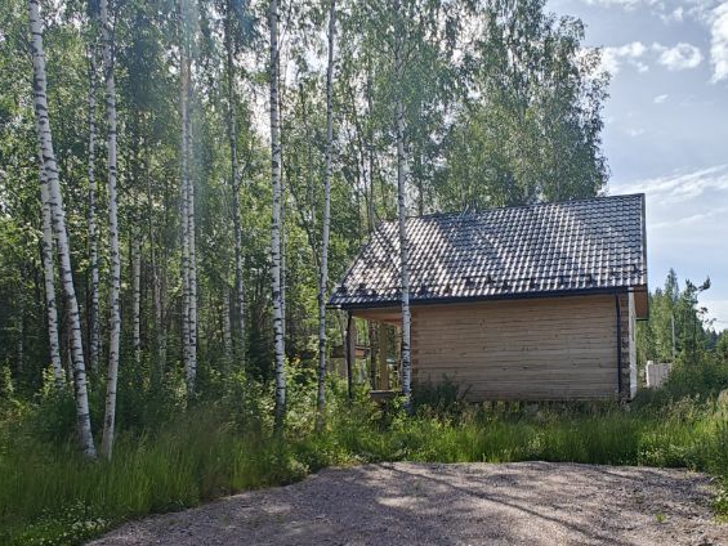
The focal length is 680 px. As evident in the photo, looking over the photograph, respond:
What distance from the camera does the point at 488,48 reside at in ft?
49.9

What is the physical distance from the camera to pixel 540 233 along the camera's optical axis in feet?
47.2

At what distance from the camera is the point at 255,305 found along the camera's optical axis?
29017 mm

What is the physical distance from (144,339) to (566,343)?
14.0 metres

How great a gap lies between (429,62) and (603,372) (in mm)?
6415

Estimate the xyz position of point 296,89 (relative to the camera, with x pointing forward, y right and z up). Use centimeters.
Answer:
(1735, -164, 467)

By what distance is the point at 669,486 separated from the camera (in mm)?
6342

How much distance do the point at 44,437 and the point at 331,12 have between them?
25.4 ft

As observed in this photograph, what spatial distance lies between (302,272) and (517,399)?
47.8 feet

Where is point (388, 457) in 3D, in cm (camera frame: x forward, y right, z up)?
(884, 35, -242)

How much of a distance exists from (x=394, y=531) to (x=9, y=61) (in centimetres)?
781

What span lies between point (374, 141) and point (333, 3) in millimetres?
6587

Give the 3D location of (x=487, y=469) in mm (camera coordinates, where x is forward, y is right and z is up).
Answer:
(7588, 1424, -2230)

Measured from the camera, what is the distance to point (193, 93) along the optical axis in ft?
45.3

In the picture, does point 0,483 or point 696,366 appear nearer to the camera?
point 0,483

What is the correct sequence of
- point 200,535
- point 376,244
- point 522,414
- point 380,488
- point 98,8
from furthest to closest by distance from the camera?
point 376,244 → point 522,414 → point 98,8 → point 380,488 → point 200,535

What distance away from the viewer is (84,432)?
7.46 meters

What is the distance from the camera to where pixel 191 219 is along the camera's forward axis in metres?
13.3

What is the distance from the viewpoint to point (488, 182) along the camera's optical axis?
22.1 meters

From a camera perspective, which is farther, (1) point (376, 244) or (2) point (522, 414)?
(1) point (376, 244)

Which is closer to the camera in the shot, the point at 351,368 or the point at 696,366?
the point at 351,368

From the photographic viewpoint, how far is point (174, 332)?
2474 cm

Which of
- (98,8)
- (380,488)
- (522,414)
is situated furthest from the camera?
(522,414)
